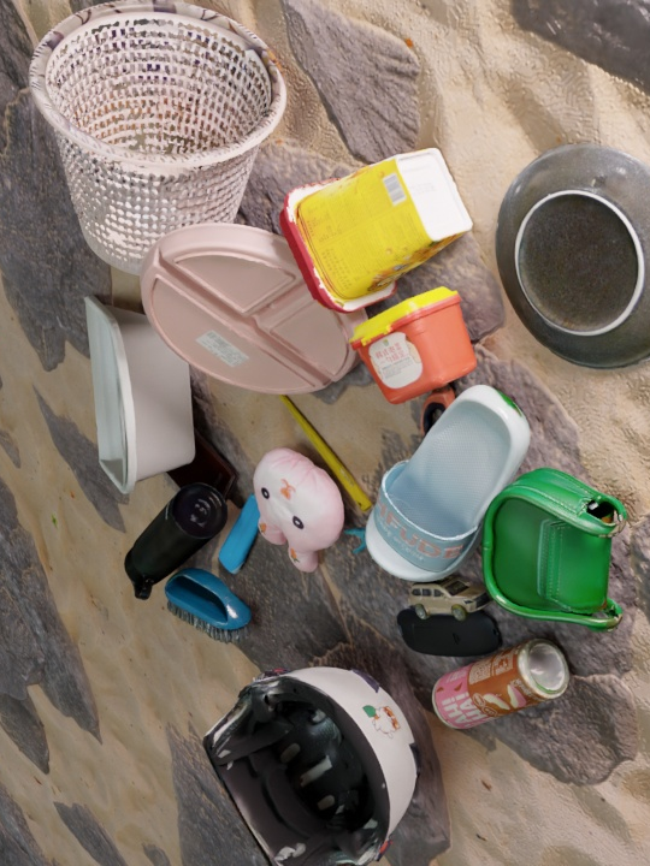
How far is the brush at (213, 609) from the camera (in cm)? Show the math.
Opposite edges: (169, 578), (247, 626)
Real span across the view ~ 11.6 cm
Span in pixels = sqrt((247 - 169)**2 + (626 - 578)**2) = 92 px
Focal length ~ 1100 px
Depth = focal length * real span / span in pixels = 1100 * 11.6 / 92 = 138.7 cm
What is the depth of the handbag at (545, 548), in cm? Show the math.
Opposite edges: (553, 468), (553, 620)
Real span across the view ~ 13.0 cm
Span in pixels = 620 - 468 = 152 px
Depth = focal length * real span / span in pixels = 1100 * 13.0 / 152 = 94.1 cm
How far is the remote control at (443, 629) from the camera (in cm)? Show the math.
Opposite edges: (400, 631), (501, 636)
Real span across the view ~ 10.3 cm
Span in pixels = sqrt((501 - 400)**2 + (636 - 631)**2) = 101 px
Depth = focal length * real span / span in pixels = 1100 * 10.3 / 101 = 112.2 cm
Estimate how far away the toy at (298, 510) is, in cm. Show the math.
Opposite edges: (298, 451), (298, 570)
Real span across the view ~ 12.9 cm
Span in pixels = 570 - 451 = 119 px
Depth = focal length * real span / span in pixels = 1100 * 12.9 / 119 = 119.2 cm
